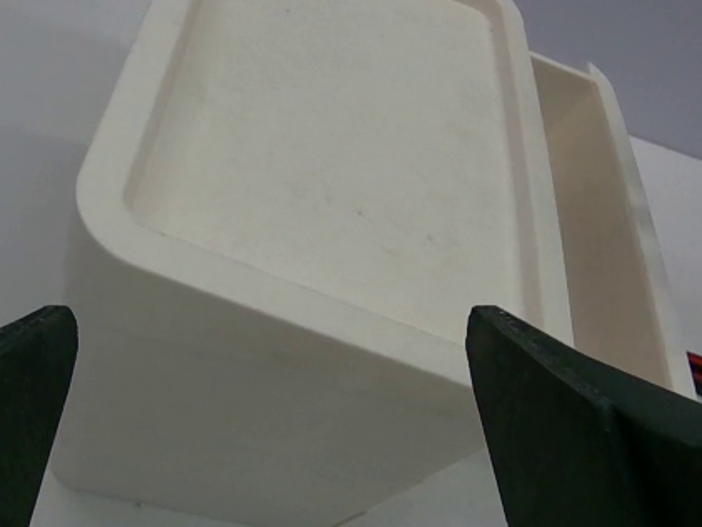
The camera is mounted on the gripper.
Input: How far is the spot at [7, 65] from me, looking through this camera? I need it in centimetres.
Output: 52.2 centimetres
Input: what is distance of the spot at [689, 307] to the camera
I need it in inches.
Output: 27.6 inches
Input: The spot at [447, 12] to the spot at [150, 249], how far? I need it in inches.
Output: 10.1 inches
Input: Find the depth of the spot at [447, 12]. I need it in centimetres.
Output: 36.8 centimetres
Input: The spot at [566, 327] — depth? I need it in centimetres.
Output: 26.6 centimetres
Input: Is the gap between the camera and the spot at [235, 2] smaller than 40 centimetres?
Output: yes
